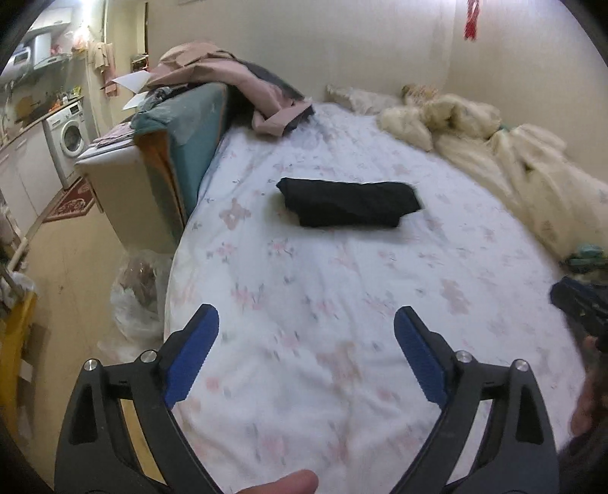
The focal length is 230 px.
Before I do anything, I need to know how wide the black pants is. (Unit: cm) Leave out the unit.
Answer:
9.3
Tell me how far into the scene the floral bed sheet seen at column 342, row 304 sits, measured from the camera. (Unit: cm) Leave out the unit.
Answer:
32.9
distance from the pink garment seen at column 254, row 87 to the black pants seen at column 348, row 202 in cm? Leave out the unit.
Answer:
58.8
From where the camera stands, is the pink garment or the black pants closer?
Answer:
black pants
